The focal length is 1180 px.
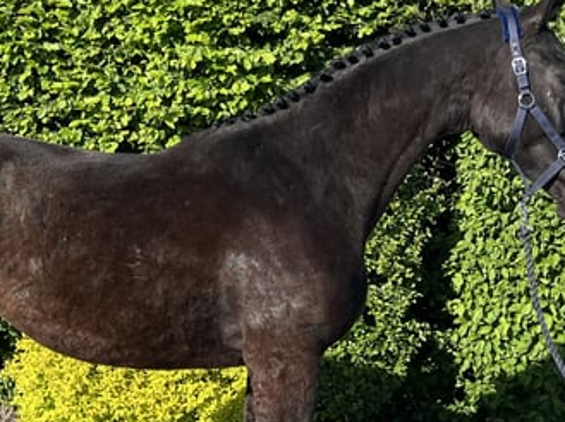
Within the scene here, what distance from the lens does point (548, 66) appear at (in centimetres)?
443

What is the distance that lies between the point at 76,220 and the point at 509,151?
1643 mm

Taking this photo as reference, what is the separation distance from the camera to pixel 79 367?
666 cm

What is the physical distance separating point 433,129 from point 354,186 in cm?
38

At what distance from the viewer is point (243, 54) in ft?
22.9

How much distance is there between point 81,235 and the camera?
4416 millimetres

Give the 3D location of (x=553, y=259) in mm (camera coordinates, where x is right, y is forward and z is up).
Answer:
(1433, 6490, -263)

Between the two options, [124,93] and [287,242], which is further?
[124,93]

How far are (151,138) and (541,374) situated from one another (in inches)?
102

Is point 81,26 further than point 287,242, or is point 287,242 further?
point 81,26

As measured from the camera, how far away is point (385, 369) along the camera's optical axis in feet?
22.3

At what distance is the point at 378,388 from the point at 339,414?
0.28m

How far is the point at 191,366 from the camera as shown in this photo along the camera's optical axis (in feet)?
15.2

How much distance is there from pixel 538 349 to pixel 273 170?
8.72 ft

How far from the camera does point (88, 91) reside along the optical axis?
23.8ft

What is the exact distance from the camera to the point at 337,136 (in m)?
4.52

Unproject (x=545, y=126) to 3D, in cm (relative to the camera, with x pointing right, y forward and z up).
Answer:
(94, 442, 31)

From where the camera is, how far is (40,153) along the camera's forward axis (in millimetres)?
4638

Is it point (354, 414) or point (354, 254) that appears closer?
point (354, 254)

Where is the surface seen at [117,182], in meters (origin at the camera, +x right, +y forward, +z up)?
(-0.63, 4.50, 0.11)

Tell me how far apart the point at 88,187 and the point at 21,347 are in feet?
9.22
